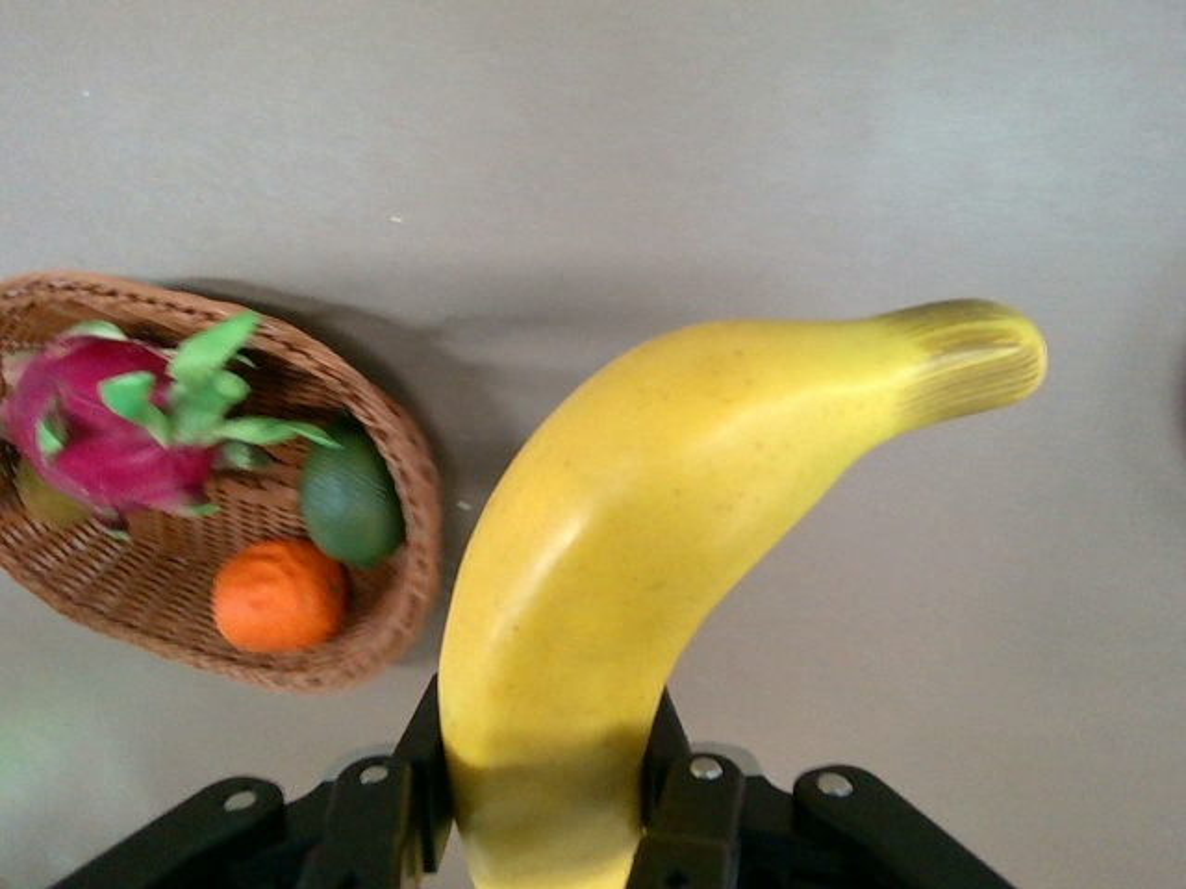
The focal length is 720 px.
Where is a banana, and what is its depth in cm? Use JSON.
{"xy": [697, 445], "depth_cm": 10.1}
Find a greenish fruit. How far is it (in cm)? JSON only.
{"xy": [353, 513], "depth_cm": 39.5}
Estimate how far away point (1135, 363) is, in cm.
35.8
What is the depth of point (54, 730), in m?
0.617
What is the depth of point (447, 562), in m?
0.478
